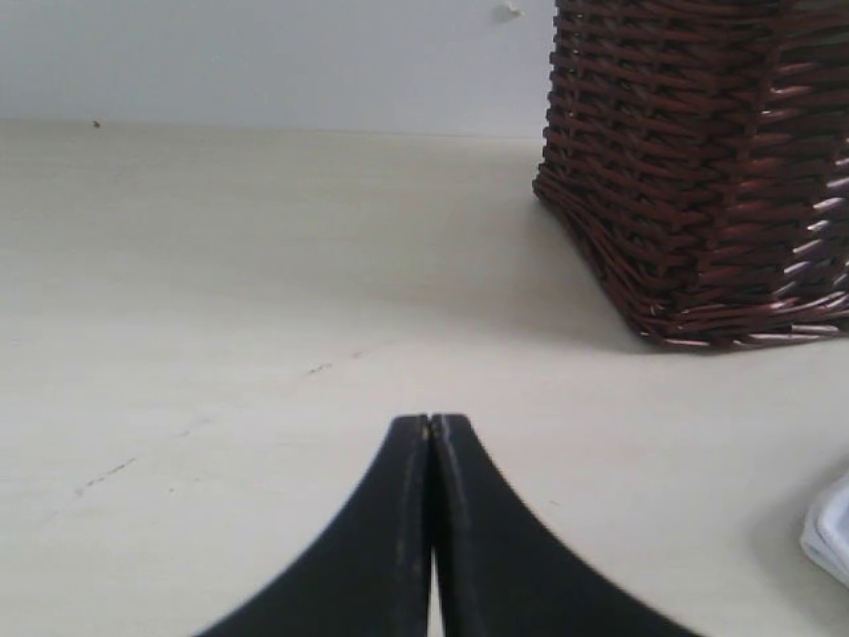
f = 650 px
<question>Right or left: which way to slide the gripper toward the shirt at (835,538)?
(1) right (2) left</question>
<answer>(1)</answer>
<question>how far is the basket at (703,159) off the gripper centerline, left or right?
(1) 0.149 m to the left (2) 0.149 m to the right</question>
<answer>(2)</answer>
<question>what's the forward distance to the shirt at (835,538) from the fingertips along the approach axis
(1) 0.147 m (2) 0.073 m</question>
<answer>(1)</answer>
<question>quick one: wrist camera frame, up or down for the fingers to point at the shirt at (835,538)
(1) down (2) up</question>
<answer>(1)</answer>
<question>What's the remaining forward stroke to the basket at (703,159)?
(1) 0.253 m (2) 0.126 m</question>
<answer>(1)</answer>
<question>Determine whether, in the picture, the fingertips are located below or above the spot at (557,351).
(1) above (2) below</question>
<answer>(2)</answer>
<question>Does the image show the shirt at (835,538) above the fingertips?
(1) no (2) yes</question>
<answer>(1)</answer>
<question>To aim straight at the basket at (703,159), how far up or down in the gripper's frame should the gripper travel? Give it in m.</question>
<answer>0.013 m up</answer>
